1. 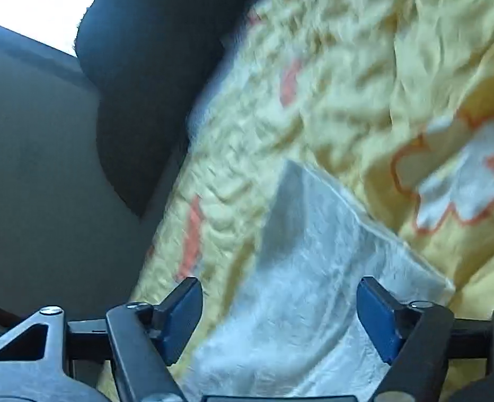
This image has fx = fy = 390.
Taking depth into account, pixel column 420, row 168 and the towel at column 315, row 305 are 94 millimetres apart.
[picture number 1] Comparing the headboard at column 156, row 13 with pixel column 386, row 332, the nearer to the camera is pixel column 386, row 332.
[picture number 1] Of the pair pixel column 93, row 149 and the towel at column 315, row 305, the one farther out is pixel column 93, row 149.
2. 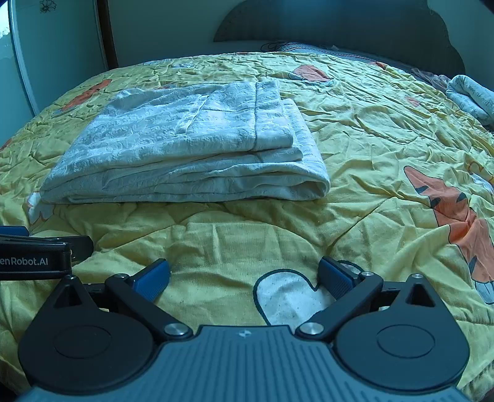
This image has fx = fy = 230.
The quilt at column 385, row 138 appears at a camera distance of 257 millimetres.
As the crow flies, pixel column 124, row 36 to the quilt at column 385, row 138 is 1669 millimetres.
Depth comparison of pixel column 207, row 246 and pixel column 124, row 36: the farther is pixel column 124, row 36.
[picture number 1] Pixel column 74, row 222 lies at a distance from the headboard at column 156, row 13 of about 878 millimetres.
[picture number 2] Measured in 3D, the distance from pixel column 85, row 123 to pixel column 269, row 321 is 412 millimetres.
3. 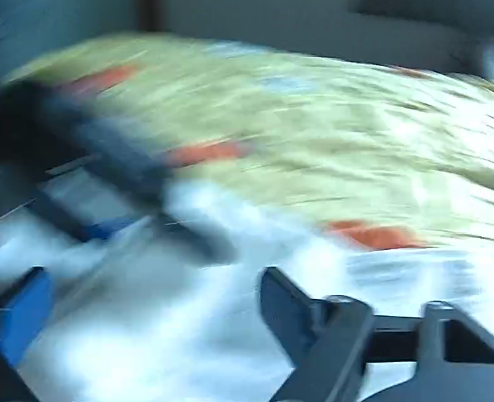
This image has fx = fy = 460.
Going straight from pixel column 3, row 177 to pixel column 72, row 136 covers 41 millimetres.
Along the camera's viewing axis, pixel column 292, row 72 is 663 millimetres out.
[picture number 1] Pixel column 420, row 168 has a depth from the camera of 176 millimetres.
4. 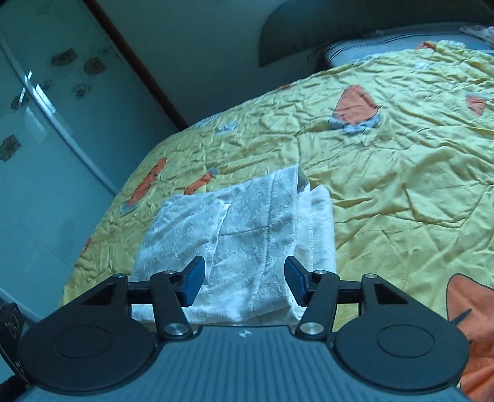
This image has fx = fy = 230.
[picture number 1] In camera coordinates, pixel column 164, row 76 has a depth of 1388 millimetres.
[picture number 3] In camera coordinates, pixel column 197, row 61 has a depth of 711 millimetres.
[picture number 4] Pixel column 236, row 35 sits 1088 millimetres from the camera.
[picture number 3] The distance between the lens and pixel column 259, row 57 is 728 millimetres.
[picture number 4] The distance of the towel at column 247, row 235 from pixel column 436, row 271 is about 205 millimetres.
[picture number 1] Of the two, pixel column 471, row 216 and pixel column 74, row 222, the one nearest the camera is pixel column 471, row 216.
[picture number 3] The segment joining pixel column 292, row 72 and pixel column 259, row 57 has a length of 91 millimetres.
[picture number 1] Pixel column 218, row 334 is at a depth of 311 millimetres.
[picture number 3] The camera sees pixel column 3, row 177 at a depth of 186 millimetres.
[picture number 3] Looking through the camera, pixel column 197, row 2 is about 1507 millimetres away.
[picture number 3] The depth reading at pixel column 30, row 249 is 265 millimetres.
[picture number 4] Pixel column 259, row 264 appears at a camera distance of 229 millimetres.
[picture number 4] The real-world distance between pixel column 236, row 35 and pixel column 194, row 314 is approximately 1432 millimetres.
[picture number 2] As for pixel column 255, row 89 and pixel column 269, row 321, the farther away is pixel column 255, row 89.
